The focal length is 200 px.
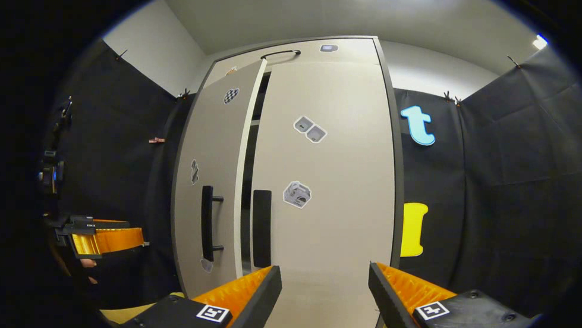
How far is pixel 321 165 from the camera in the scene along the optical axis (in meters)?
0.328

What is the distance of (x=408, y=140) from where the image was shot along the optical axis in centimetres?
85.5

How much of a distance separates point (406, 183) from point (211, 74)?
98.1cm

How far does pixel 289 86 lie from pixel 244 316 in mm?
445

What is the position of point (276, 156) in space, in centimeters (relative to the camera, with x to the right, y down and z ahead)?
(-2.8, -1.7, 35.5)

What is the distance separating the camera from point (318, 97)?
372 millimetres

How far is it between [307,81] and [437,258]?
3.459 feet

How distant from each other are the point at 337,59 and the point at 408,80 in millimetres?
1538

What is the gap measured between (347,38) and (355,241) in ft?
1.944

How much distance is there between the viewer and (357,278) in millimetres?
259

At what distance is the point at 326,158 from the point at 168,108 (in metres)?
1.268

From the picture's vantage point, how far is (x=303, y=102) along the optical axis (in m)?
0.377

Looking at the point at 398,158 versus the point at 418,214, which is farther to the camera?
the point at 418,214

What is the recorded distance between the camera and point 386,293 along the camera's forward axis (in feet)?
0.251

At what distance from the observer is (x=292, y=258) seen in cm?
29.8

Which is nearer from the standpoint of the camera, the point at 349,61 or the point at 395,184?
the point at 395,184

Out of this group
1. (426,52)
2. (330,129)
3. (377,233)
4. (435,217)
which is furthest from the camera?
(426,52)

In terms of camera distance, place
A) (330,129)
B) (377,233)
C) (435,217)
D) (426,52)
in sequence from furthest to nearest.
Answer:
(426,52) → (435,217) → (330,129) → (377,233)

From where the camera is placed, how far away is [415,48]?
5.011ft

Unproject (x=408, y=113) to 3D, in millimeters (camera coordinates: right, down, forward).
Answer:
(649, -348, 901)

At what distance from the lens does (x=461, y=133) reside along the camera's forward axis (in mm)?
767

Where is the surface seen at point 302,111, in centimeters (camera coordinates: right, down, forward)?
(2.0, -12.2, 37.1)
